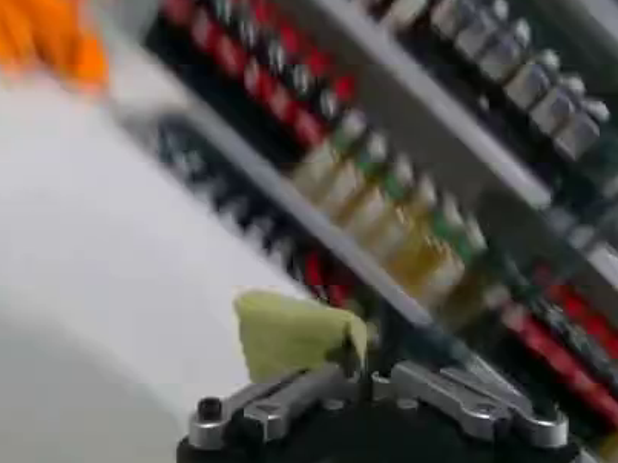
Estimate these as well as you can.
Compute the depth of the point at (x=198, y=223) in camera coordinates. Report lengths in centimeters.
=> Roughly 53.5 cm.
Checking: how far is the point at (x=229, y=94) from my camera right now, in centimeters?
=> The camera is 105.9 cm from the point at (x=229, y=94).
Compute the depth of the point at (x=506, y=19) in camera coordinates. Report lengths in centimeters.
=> That's 99.8 cm.
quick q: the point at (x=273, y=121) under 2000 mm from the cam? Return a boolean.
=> True
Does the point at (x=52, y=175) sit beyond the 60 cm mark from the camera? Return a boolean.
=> False
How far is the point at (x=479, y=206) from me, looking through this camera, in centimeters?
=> It's 133.1 cm away.
